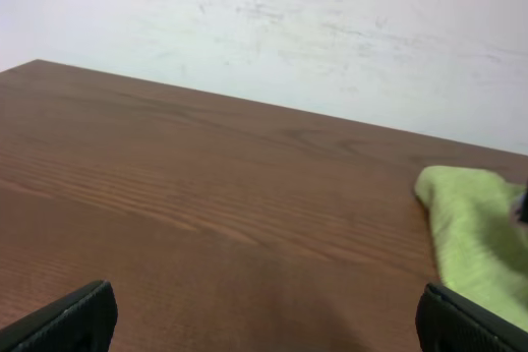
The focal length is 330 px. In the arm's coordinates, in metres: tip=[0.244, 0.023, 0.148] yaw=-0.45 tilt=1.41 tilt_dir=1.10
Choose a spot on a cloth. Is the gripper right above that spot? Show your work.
Cloth: at (504, 268)
Going straight down, the gripper lands: below the picture
Gap right in the picture ≈ 0.274 m
Gap up in the picture ≈ 0.169 m
Picture right, in the arm's axes = (cos(yaw), sin(yaw)) = (cos(-0.45), sin(-0.45)) = (0.900, -0.435)
Picture up, in the arm's axes = (-sin(yaw), cos(yaw)) = (0.435, 0.900)
Move = gap right * picture right + gap up * picture up = 0.274 * (0.900, -0.435) + 0.169 * (0.435, 0.900) = (0.320, 0.033) m
Goal = tip + move = (0.244, 0.023) + (0.320, 0.033) = (0.564, 0.056) m
Distance to move = sqrt(0.320^2 + 0.033^2) = 0.322 m
Lined up (within 0.02 m)? 0.322 >= 0.02, so no
